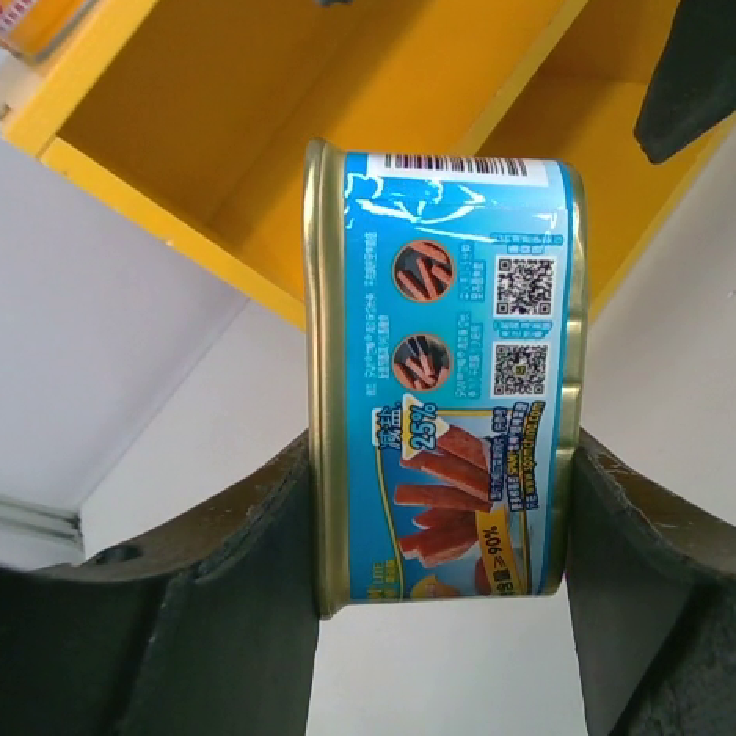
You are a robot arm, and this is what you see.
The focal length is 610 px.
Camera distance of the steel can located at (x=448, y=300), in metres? 0.108m
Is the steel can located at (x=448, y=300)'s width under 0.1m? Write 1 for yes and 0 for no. 1
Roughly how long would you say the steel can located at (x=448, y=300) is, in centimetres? 8.3cm
